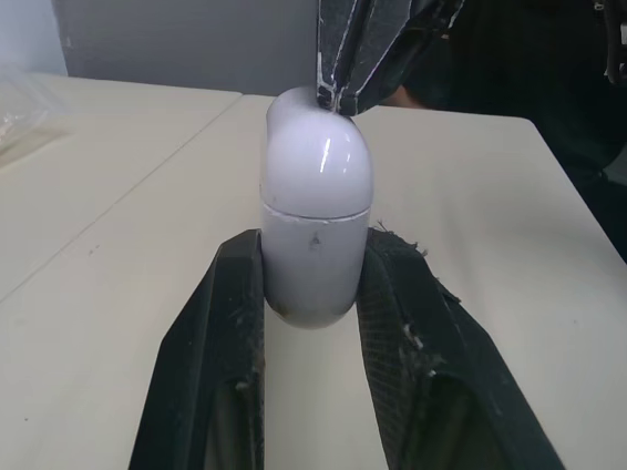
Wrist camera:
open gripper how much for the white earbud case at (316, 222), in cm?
1.9 centimeters

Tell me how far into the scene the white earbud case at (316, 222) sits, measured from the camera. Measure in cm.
7.2 centimeters

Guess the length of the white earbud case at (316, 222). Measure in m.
0.041 meters

